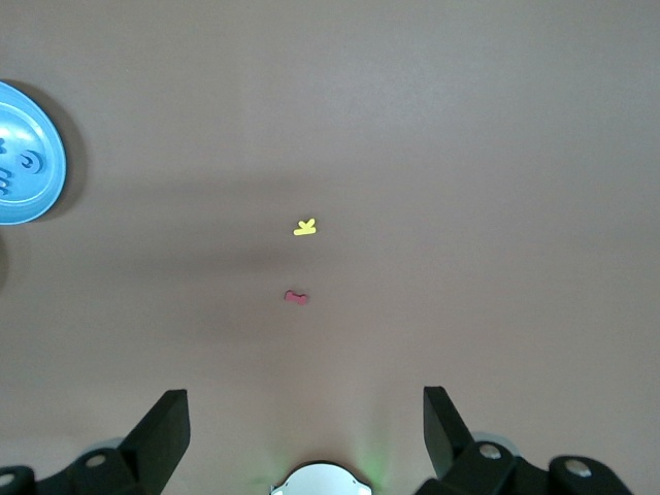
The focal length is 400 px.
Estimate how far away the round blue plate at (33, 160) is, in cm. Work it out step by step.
Real size ≈ 16.1 cm
Edge pixels: (32, 219), (33, 102)
Size in pixels = √((33 − 32)² + (219 − 102)²) = 117 px
Depth = focal length × real size ÷ size in pixels = 400 × 16.1 ÷ 117 = 55.0 cm
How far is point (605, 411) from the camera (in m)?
0.715
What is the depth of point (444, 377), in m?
0.688
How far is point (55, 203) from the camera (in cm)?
58.9
